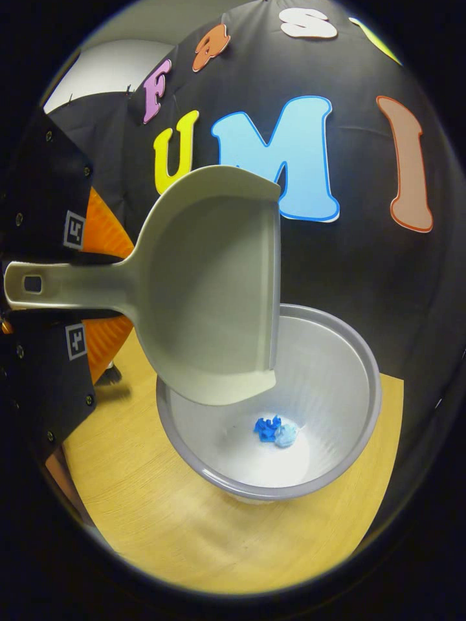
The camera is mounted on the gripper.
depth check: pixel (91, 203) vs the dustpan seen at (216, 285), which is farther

the dustpan seen at (216, 285)

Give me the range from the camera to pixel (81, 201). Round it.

about 2 in

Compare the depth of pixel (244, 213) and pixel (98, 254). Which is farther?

pixel (244, 213)

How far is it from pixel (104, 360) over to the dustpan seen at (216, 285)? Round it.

about 4 in

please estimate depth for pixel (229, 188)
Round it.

about 5 in

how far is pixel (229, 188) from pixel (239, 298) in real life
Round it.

about 3 in

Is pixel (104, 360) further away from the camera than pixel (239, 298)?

no

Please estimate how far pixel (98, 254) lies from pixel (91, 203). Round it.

about 1 in

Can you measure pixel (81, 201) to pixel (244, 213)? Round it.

about 5 in

